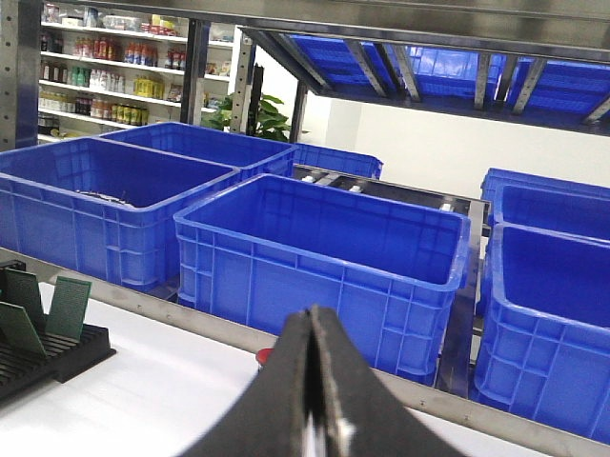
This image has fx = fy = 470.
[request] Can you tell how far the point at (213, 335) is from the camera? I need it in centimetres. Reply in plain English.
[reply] Looks like 71 cm.
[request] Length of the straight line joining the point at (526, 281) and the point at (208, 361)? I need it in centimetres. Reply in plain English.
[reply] They're about 52 cm apart.
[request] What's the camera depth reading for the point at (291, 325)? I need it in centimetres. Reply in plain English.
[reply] About 11 cm from the camera.
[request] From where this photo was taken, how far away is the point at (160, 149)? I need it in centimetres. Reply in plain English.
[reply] About 127 cm.
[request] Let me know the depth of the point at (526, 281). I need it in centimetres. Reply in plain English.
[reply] It's roughly 77 cm from the lens.
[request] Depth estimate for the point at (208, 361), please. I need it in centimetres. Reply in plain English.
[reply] Close to 65 cm.
